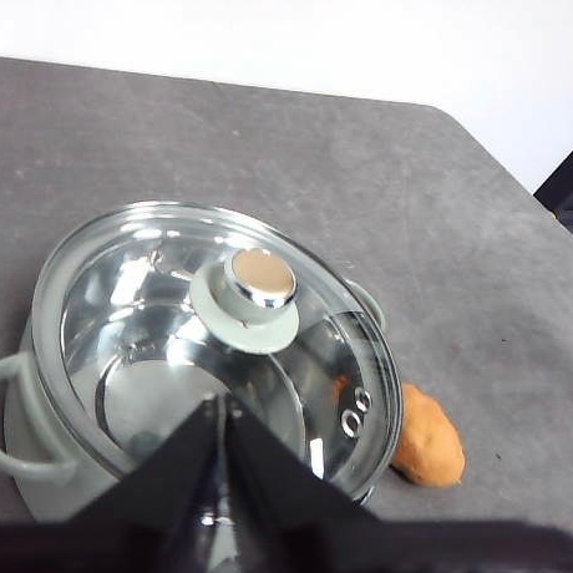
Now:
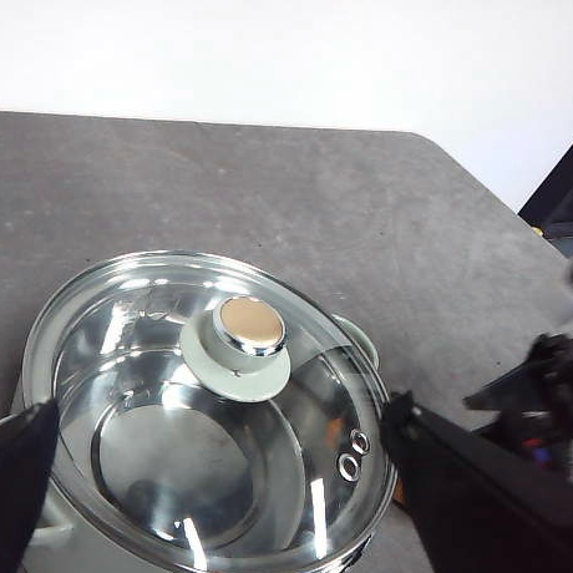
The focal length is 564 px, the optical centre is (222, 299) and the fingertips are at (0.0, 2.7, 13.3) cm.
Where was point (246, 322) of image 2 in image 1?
[257, 273]
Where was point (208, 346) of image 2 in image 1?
[218, 296]
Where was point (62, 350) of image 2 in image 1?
[72, 294]
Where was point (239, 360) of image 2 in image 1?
[249, 311]
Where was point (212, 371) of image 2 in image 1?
[220, 322]
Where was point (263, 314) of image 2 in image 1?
[275, 266]
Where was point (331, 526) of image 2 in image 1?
[331, 479]
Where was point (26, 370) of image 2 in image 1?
[36, 310]
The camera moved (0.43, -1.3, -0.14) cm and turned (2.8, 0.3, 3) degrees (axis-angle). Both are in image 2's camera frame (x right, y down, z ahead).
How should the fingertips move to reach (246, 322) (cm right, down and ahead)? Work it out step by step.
In image 1: (257, 273)
Lens distortion: small
Without the rotation = (257, 273) rotated by (-2.8, -0.3, -3) degrees = (253, 299)
Parallax in y = 299 - 322 = -23 px
Pixels from centre = 299 - 299 = 0 px
Depth = (focal length × move down - pixels from centre × move ahead) / parallax = (564 × (-1.3) - 0 × (-0.14)) / (-23) = (-733.2 - 0) / (-23) = -733.2 / (-23) = 31.9 cm
Right of the camera = (x - centre x) × depth / focal length = (246 - 222) × 31.9 / 564 = 1.4 cm
Down from the camera = (y - centre y) × depth / focal length = (322 - 299) × 31.9 / 564 = 1.3 cm
Offset = (right, down, depth) - fingertips = (1.4, 1.3, 31.9) - (0.0, 2.7, 13.3) = (1.4, -1.4, 18.6) cm
Between the fingers? no
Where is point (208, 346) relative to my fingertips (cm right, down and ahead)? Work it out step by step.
In image 1: (218, 296)
Lens distortion: small
Without the rotation = (218, 296) rotated by (-2.8, -0.3, -3) degrees = (216, 324)
Parallax in y = 324 - 346 = -22 px
Pixels from centre = 324 - 299 = 25 px
Depth = (focal length × move down - pixels from centre × move ahead) / parallax = (564 × (-1.3) - 25 × (-0.14)) / (-22) = (-733.2 - (-3.5)) / (-22) = -729.7 / (-22) = 33.2 cm
Right of the camera = (x - centre x) × depth / focal length = (208 - 222) × 33.2 / 564 = -0.8 cm
Down from the camera = (y - centre y) × depth / focal length = (346 - 299) × 33.2 / 564 = 2.8 cm
Offset = (right, down, depth) - fingertips = (-0.8, 2.8, 33.2) - (0.0, 2.7, 13.3) = (-0.8, 0.1, 19.9) cm
Between the fingers? no
